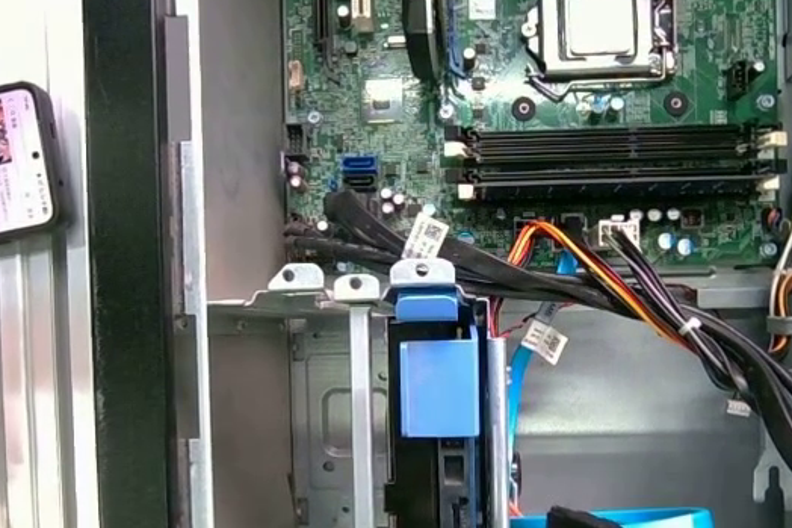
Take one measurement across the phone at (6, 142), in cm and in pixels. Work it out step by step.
Real size ≈ 7.9 cm
Endpoints: (6, 85), (6, 235)
Size in pixels = 235 - 85 = 150 px
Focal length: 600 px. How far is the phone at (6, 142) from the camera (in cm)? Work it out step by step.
Depth = focal length · real size / size in pixels = 600 · 7.9 / 150 = 31.6 cm
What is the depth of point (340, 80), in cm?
29.9
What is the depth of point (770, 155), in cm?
27.8
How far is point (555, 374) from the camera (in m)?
0.32
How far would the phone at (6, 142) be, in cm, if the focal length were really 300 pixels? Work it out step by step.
Depth = focal length · real size / size in pixels = 300 · 7.9 / 150 = 15.8 cm
